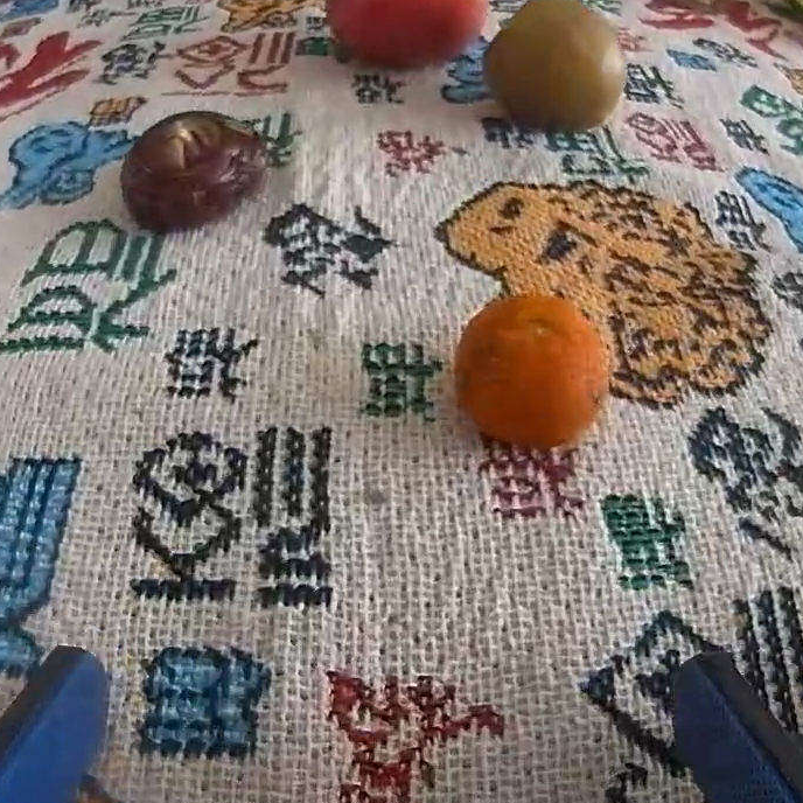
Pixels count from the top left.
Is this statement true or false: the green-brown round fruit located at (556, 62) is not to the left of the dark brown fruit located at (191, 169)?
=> true
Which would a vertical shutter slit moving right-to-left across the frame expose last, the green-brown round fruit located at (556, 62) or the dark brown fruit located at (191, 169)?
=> the dark brown fruit
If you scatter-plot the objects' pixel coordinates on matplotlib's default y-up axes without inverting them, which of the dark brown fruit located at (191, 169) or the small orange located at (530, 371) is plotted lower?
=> the dark brown fruit
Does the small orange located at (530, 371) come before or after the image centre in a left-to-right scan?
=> after
